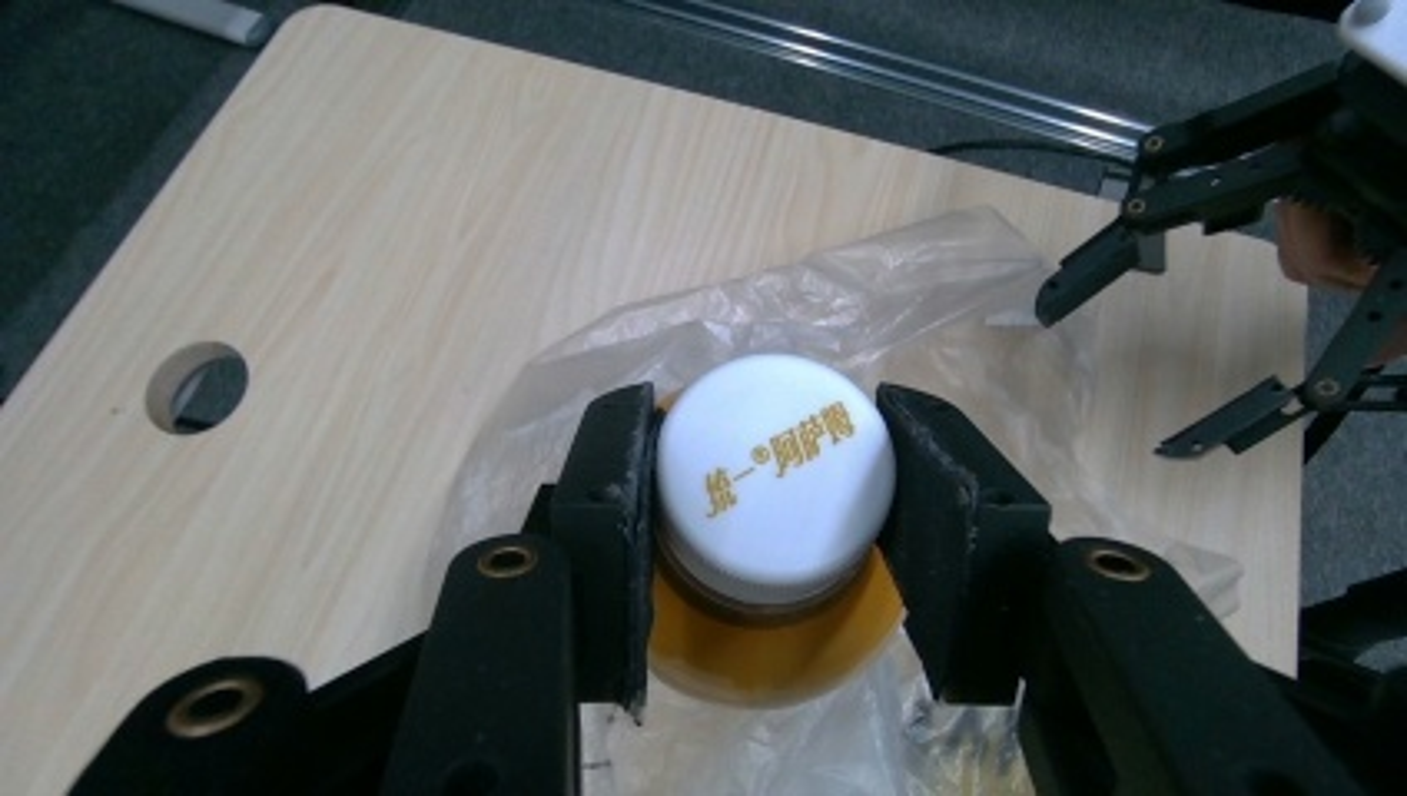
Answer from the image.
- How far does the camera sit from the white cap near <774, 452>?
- 9.2 centimetres.
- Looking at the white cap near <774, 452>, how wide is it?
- 3.0 centimetres.
